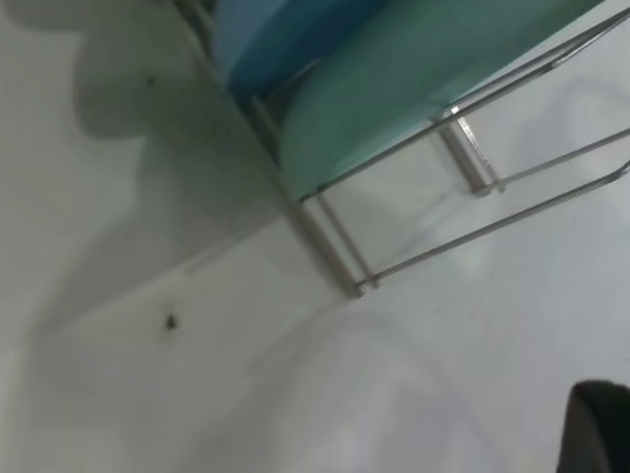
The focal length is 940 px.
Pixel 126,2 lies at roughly 30.8 cm from the camera.
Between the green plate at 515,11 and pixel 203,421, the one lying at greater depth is pixel 203,421.
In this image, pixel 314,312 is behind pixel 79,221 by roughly 4.3 cm.
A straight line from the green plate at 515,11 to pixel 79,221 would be 14.9 cm long.
